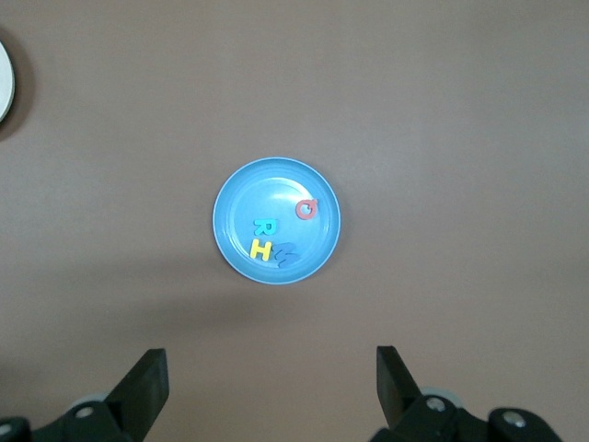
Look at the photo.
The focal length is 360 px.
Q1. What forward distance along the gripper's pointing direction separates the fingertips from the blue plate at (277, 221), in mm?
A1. 410 mm.

